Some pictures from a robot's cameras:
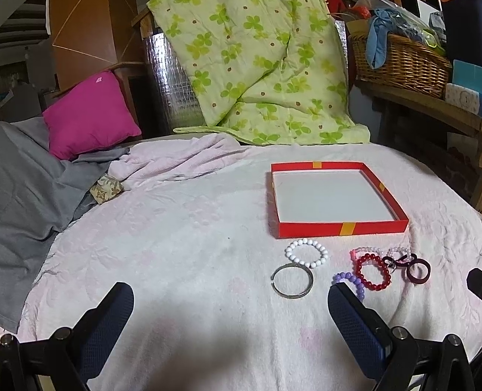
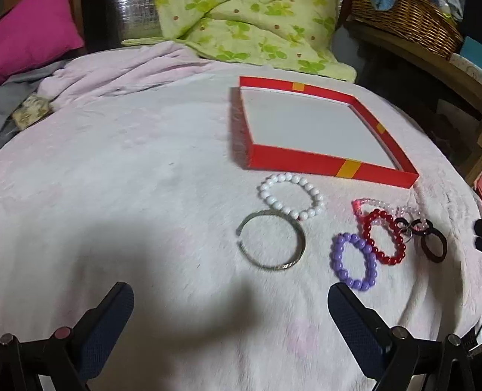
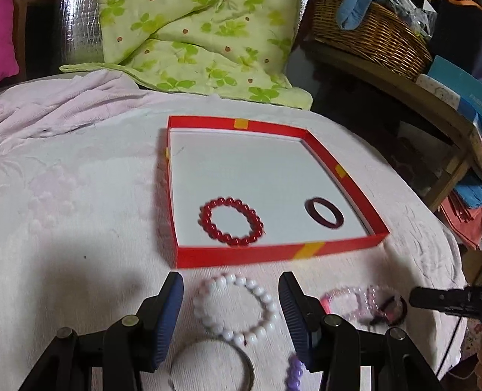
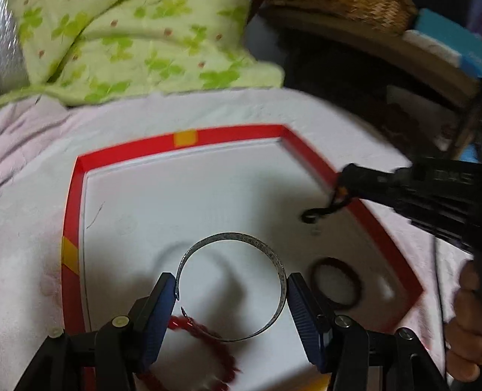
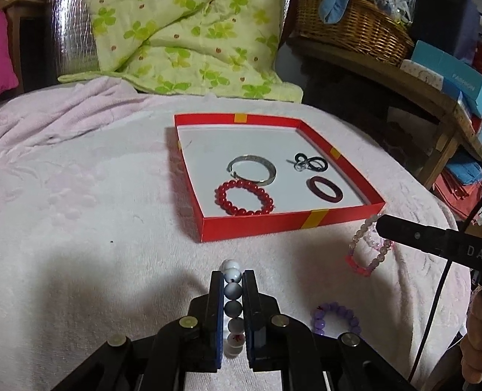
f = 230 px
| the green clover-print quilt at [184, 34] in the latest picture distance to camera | 66.7 cm |
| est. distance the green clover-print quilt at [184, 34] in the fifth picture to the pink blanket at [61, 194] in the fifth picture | 73.5 cm |
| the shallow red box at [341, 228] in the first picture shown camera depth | 37.9 cm |
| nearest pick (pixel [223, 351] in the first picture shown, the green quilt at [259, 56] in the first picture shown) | Pixel [223, 351] in the first picture shown |
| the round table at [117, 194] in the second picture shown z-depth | 22.7 cm |
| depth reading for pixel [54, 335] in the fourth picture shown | 5.2 cm |
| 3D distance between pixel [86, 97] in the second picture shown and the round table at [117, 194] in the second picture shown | 42.7 cm |
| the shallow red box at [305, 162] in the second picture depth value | 26.4 cm |
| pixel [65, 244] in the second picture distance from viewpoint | 17.6 cm |
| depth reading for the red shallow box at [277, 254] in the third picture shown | 20.5 cm |
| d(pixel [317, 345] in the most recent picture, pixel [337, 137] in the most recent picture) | 56.3 cm |
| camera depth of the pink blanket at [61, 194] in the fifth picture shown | 23.1 cm |
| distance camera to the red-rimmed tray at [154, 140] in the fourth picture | 24.1 cm |
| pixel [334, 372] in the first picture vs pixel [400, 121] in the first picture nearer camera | Pixel [334, 372] in the first picture |
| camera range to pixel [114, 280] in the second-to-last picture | 14.2 cm |
